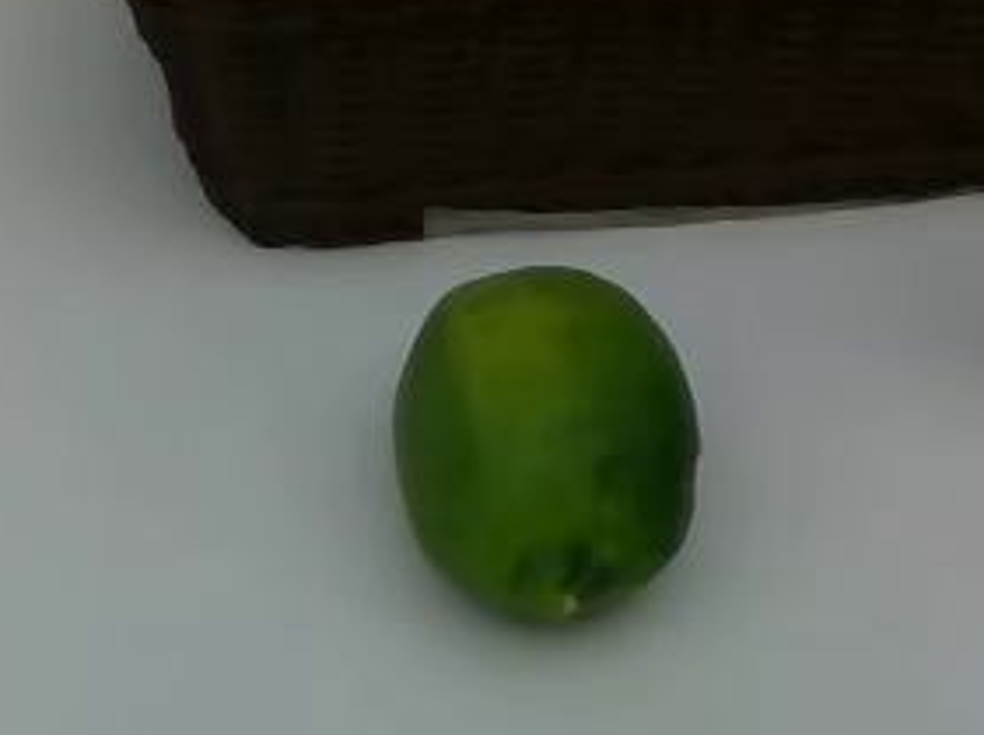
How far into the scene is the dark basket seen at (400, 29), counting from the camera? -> About 45.7 cm
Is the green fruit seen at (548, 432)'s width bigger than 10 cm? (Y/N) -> N
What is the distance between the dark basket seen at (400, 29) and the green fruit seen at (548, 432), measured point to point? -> About 10.2 cm
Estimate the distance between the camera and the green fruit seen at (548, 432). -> About 41.8 cm
